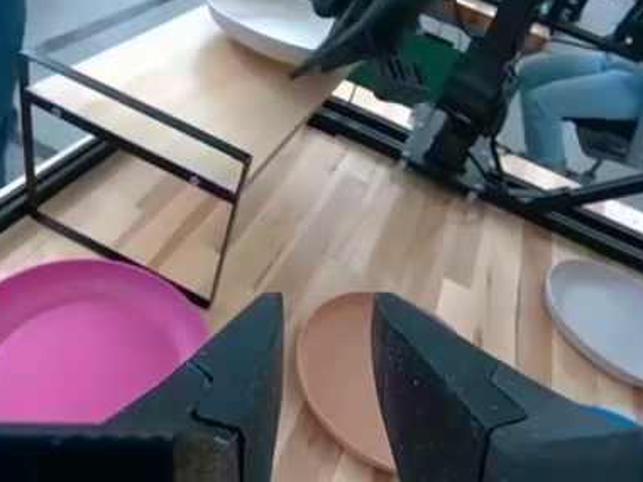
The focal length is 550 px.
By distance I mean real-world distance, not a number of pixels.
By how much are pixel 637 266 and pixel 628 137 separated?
126.2 centimetres

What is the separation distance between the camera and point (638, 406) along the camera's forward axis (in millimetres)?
589

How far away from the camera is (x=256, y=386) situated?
0.222 feet

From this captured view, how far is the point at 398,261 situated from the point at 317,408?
24.1 centimetres

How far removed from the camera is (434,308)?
603 millimetres

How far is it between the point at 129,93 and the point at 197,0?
9.565ft

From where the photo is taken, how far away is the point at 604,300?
0.705m

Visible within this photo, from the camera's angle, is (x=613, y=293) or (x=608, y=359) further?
(x=613, y=293)

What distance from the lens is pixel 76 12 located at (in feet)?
8.265

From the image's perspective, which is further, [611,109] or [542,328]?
[611,109]

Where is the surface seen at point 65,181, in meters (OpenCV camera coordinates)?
(-0.270, -0.062, 0.557)

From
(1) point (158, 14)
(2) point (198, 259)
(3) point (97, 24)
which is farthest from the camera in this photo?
(1) point (158, 14)

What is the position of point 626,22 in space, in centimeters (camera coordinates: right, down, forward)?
(93.4, -67.1, 171.1)

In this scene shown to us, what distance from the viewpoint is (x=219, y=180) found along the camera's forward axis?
0.412m

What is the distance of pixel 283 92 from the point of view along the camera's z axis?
54.5cm

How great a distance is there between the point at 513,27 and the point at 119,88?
46.3 centimetres

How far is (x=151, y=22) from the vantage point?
2.703 metres

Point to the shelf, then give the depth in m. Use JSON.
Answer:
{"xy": [222, 92], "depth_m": 0.509}
